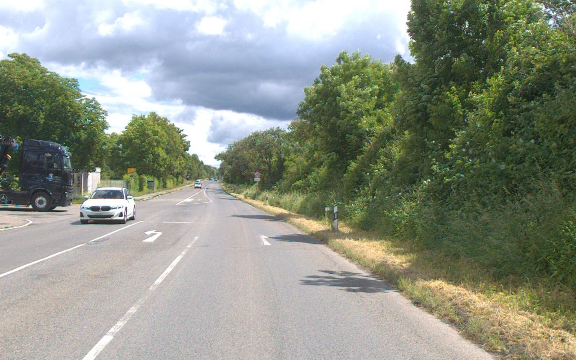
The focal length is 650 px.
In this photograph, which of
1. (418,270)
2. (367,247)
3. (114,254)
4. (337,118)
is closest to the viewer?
(418,270)

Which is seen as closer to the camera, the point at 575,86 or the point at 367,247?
the point at 575,86

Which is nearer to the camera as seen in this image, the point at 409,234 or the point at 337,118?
the point at 409,234

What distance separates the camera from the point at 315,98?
35887 mm

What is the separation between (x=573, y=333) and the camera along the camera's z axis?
20.5 ft

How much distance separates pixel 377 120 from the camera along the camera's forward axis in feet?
115

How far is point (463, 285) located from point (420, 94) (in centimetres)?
1272

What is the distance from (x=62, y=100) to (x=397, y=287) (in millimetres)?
39135

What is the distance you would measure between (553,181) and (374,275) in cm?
355

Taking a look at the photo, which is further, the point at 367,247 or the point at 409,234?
the point at 409,234

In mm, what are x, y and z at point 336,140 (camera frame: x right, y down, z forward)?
(2730, -2120, 36478)

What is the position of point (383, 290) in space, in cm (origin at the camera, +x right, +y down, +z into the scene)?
(149, 164, 1007)

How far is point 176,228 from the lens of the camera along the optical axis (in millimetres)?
23306

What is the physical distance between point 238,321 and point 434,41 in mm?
16375

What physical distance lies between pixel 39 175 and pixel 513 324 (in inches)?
1286

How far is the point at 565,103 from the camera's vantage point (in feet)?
37.1

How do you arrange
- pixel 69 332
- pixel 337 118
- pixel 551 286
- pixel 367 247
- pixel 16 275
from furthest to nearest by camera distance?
pixel 337 118 → pixel 367 247 → pixel 16 275 → pixel 551 286 → pixel 69 332

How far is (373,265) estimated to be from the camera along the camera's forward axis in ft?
42.9

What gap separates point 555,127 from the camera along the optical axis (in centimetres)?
1206

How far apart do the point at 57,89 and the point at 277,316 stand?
41.2m

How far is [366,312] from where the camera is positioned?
8075mm

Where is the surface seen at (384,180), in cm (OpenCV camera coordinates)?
(398, 1, 2680)

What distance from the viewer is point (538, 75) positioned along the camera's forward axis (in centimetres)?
1471
